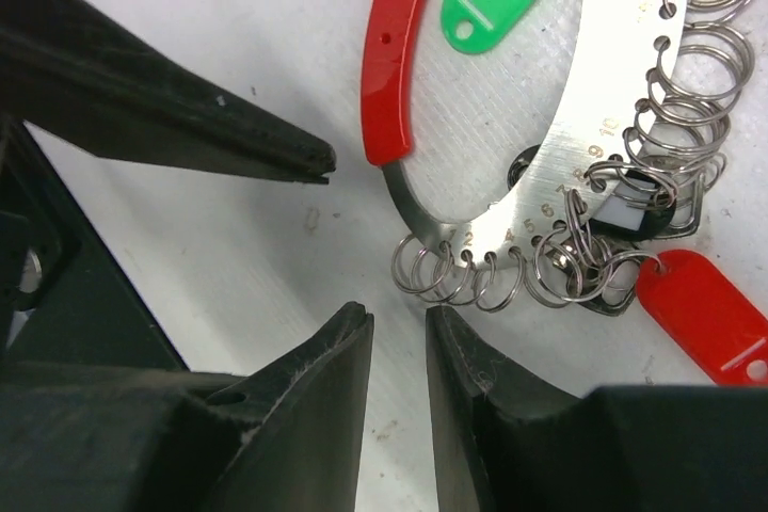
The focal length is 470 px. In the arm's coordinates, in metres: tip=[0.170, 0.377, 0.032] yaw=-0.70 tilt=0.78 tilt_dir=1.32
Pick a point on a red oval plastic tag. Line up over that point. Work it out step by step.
Red oval plastic tag: pixel (690, 298)
Spot straight below the gripper: (422, 294)
Offset right in the picture ≈ 0.084 m
Offset up in the picture ≈ 0.008 m
Picture right, in the arm's axes = (cos(yaw), sin(yaw)) = (cos(-0.70), sin(-0.70)) = (0.765, -0.644)
Picture up, in the arm's axes = (-sin(yaw), cos(yaw)) = (0.644, 0.765)
Move = offset right × picture right + offset up × picture up = 0.084 × (0.765, -0.644) + 0.008 × (0.644, 0.765) = (0.069, -0.048) m
Goal = tip + move = (0.170, 0.377) + (0.069, -0.048) = (0.239, 0.329) m
Length of the move = √(0.069² + (-0.048)²) = 0.084 m
Already lined up (within 0.02 m)? 0.084 ≥ 0.02, so no
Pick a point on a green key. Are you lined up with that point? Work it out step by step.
Green key: pixel (480, 27)
Spot straight below the gripper: (422, 294)
Offset right in the picture ≈ 0.020 m
Offset up in the picture ≈ 0.088 m
Picture right, in the arm's axes = (cos(yaw), sin(yaw)) = (cos(-0.70), sin(-0.70)) = (0.765, -0.644)
Picture up, in the arm's axes = (-sin(yaw), cos(yaw)) = (0.644, 0.765)
Move = offset right × picture right + offset up × picture up = 0.020 × (0.765, -0.644) + 0.088 × (0.644, 0.765) = (0.072, 0.054) m
Goal = tip + move = (0.170, 0.377) + (0.072, 0.054) = (0.242, 0.431) m
Length of the move = √(0.072² + 0.054²) = 0.090 m
Lined up (within 0.02 m)? 0.090 ≥ 0.02, so no
